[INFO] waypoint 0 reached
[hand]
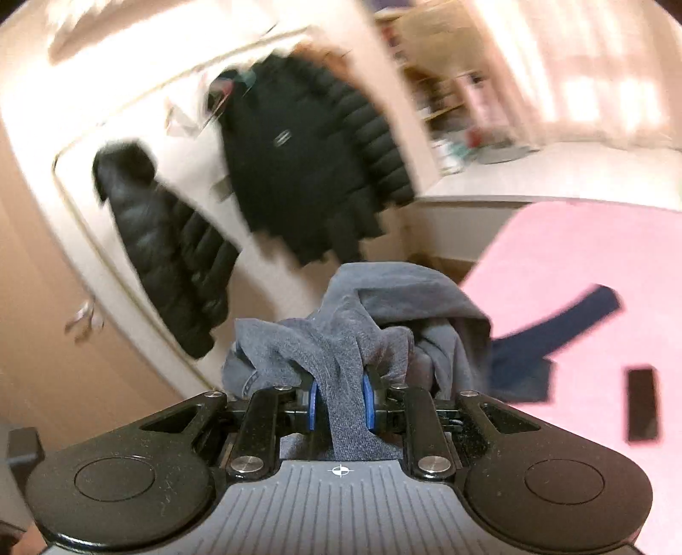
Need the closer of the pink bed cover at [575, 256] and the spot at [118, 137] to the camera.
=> pink bed cover at [575, 256]
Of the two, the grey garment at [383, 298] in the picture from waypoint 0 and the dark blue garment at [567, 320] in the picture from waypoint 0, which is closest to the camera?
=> grey garment
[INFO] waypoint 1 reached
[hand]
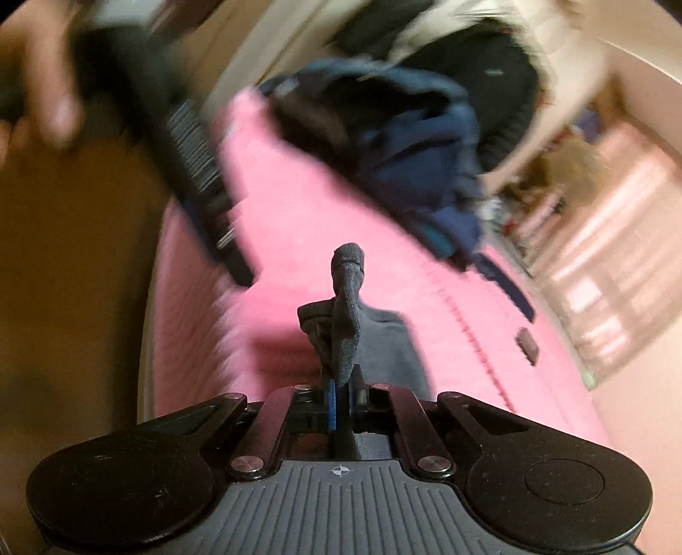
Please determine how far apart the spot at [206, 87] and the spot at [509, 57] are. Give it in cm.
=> 129.9
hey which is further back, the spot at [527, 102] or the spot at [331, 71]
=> spot at [527, 102]
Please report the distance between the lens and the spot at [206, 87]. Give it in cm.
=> 120.6
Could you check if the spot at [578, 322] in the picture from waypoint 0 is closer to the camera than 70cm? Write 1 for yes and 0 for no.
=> 1
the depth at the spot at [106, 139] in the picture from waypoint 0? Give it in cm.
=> 84.7
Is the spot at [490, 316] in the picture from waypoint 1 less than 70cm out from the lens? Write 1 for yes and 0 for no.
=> 1
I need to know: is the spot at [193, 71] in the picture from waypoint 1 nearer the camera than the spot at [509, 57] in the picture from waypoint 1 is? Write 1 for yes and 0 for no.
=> 0
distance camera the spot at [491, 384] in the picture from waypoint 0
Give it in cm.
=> 48.7
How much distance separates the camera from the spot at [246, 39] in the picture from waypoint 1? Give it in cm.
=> 106.4
